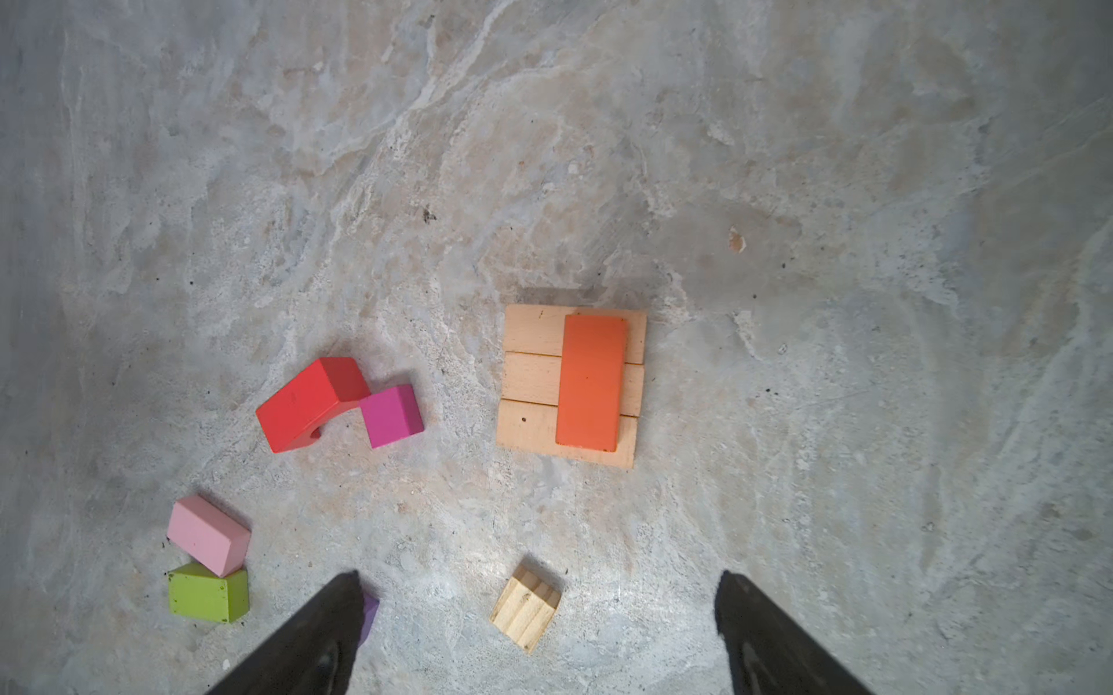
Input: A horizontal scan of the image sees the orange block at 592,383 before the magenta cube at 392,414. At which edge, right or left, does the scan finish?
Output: left
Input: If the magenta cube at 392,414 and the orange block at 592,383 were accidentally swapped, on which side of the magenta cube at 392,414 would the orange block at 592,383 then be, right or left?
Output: left
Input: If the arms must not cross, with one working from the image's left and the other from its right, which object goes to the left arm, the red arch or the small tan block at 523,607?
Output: the red arch
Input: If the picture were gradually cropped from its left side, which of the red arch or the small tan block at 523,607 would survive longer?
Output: the small tan block
